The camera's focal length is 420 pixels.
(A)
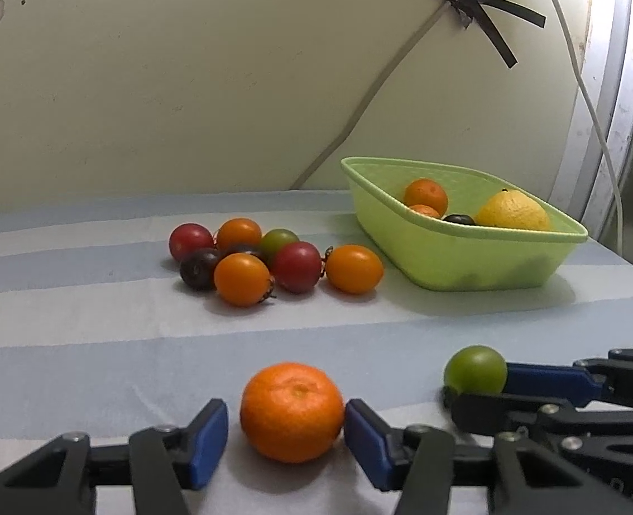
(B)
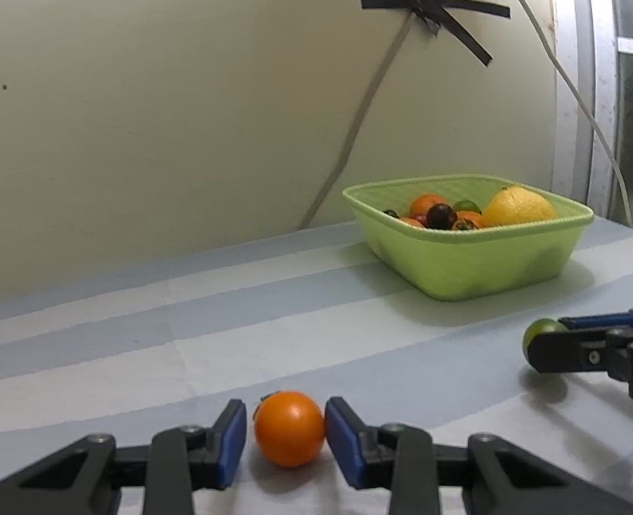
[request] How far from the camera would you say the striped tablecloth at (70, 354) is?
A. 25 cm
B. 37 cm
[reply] A
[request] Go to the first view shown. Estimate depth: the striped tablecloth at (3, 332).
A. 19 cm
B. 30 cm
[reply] A
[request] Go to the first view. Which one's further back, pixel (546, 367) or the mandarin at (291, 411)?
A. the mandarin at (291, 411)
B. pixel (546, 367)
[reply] B
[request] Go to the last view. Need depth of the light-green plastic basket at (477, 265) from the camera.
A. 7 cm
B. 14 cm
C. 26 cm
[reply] C
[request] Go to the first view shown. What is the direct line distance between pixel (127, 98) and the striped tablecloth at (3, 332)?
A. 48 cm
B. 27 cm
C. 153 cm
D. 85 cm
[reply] B
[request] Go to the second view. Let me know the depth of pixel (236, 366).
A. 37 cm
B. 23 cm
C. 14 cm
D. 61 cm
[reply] B
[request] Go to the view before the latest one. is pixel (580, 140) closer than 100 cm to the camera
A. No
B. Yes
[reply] B
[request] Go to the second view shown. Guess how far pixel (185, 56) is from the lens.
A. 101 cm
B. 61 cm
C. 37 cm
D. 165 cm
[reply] C
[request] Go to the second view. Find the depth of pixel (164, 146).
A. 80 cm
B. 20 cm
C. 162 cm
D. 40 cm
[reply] D
